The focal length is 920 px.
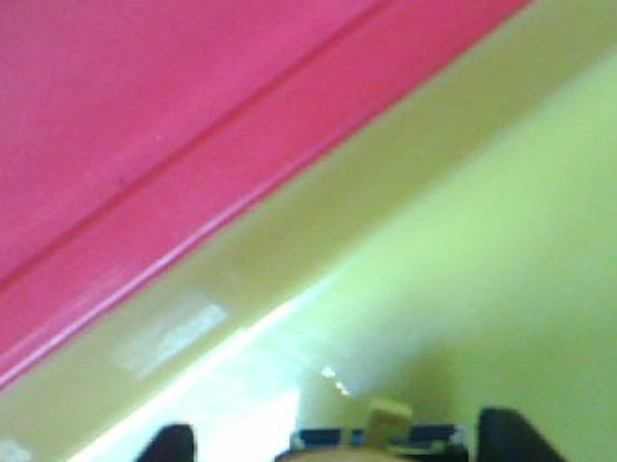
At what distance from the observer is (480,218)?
0.568 ft

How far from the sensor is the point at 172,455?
0.334 ft

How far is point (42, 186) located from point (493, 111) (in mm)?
90

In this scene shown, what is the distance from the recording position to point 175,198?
0.15 m

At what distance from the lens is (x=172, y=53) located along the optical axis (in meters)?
0.18

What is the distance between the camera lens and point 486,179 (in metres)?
0.17

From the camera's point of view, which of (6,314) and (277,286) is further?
(277,286)

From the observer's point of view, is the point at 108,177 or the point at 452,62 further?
the point at 108,177

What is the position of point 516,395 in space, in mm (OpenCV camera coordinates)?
(38, 30, 169)

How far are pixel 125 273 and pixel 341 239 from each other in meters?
0.04

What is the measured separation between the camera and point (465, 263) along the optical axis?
0.17 metres

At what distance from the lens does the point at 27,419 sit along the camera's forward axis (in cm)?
16.6

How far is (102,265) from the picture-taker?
152mm

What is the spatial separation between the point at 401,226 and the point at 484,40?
3.9 cm

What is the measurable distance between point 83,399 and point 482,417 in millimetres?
87

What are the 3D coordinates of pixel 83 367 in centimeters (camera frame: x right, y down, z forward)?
(-3.9, 2.4, 16.3)

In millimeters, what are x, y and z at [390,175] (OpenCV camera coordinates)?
(15, -10, 170)

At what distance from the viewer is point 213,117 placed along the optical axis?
0.18m

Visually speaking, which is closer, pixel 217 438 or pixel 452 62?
pixel 452 62

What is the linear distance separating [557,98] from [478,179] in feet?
0.07

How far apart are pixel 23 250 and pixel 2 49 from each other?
41 millimetres
